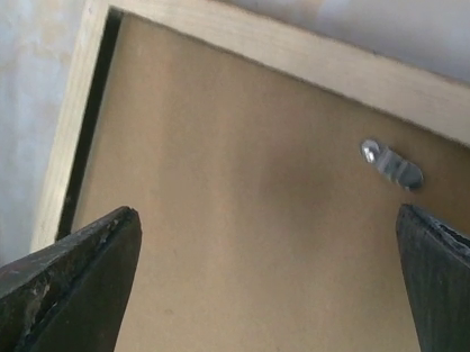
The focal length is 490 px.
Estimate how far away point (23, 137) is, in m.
0.254
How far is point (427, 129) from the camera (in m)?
0.154
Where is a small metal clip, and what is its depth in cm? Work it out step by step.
Location: (401, 171)
Edges: (360, 146), (421, 184)
Size in pixels = √((421 − 360)² + (184 − 146)²) = 72 px
Real size ≈ 2.3 cm
Depth = focal length × real size / size in pixels = 490 × 2.3 / 72 = 15.7 cm
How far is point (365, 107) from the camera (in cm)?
16.4
